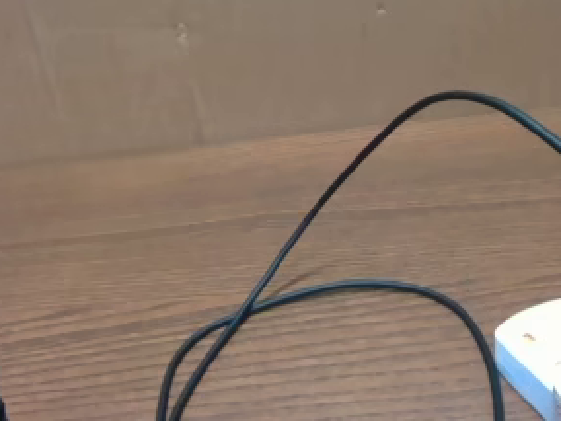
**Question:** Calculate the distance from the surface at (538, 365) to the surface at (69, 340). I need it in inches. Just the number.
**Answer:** 11.2

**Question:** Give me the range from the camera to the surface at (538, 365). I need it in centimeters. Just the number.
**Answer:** 29.6

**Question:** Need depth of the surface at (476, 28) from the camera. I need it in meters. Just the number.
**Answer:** 0.571

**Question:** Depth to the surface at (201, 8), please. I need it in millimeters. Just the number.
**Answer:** 593

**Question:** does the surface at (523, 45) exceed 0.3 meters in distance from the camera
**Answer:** yes

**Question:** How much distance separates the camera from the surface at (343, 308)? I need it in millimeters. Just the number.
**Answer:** 396

